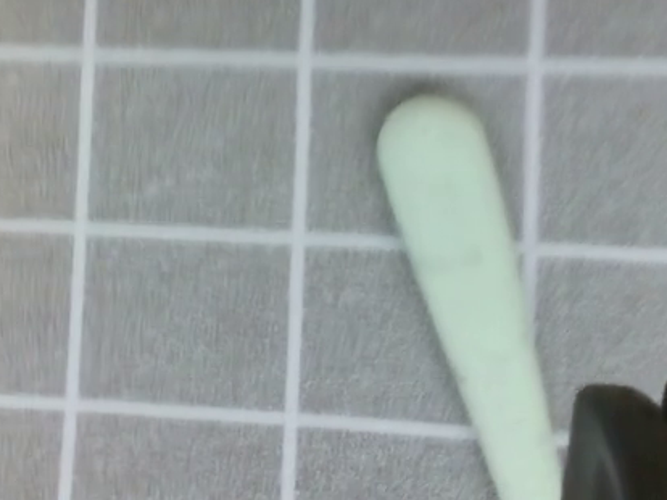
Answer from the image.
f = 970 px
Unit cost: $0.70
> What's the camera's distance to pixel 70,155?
approximately 22.7 centimetres
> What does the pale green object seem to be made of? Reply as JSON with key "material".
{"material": "plastic"}
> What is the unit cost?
$0.70
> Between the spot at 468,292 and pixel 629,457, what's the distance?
approximately 12.7 centimetres
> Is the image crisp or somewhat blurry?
Somewhat blurry
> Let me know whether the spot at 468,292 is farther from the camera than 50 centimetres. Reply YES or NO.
NO
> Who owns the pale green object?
Can't tell from the photo
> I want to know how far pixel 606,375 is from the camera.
approximately 22.0 centimetres
